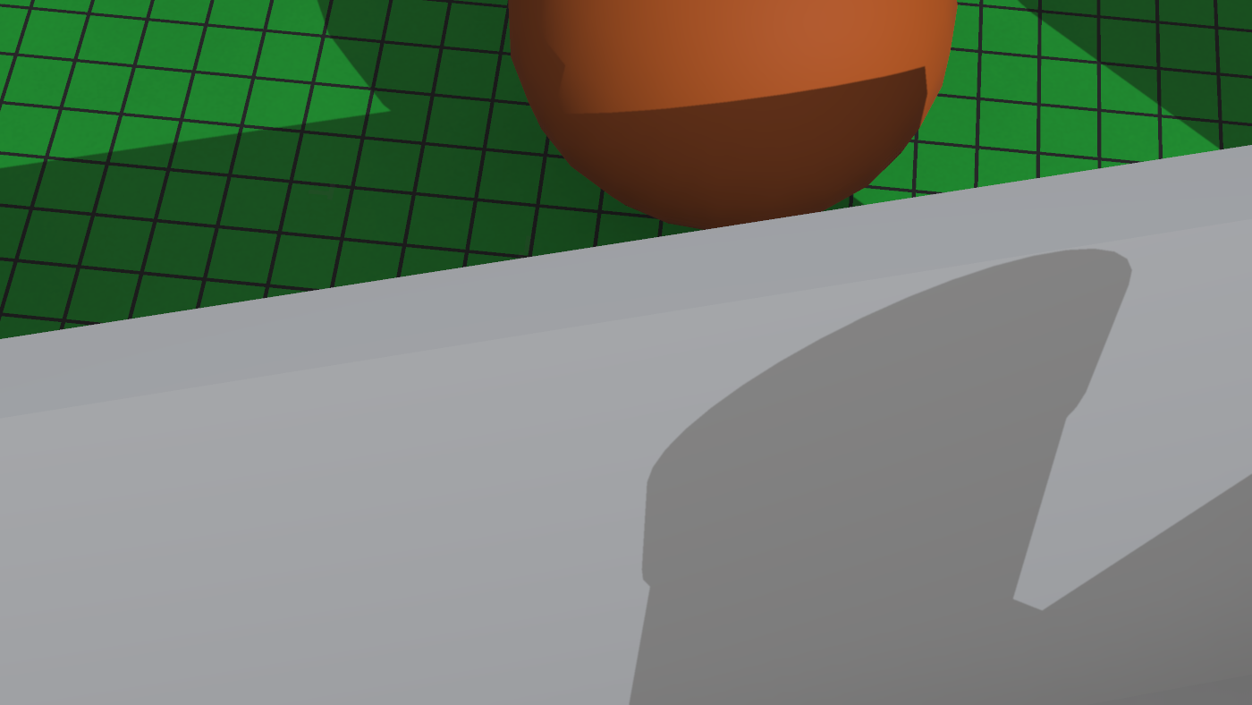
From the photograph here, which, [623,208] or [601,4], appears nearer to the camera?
[601,4]

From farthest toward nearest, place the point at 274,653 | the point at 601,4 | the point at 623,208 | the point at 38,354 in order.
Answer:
1. the point at 623,208
2. the point at 601,4
3. the point at 274,653
4. the point at 38,354

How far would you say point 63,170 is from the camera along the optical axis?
0.34 meters

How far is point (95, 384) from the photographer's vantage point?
18.1cm

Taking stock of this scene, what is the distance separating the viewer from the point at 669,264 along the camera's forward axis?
0.19 meters

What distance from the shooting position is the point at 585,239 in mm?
334

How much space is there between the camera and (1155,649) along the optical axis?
0.920 feet

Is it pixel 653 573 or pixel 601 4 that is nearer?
pixel 653 573

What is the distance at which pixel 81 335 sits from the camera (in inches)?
7.24

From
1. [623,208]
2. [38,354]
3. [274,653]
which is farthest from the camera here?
[623,208]

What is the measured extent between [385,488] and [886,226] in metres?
0.05

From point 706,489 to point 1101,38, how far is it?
168 millimetres

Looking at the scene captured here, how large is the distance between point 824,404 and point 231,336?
56 millimetres

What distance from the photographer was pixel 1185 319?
20.6cm

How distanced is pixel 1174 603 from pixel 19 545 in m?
0.14

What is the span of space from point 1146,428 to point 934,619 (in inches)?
1.73

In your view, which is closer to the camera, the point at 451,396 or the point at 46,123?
the point at 451,396

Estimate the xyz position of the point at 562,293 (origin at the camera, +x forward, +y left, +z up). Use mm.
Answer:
(187, 5, 5)

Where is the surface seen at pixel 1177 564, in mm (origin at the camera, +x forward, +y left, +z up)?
(257, -64, -25)

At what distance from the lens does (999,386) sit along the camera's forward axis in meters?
0.21

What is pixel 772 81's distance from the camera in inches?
11.44

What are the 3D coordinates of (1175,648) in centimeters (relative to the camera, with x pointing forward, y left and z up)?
(28.2, -7.0, -3.8)
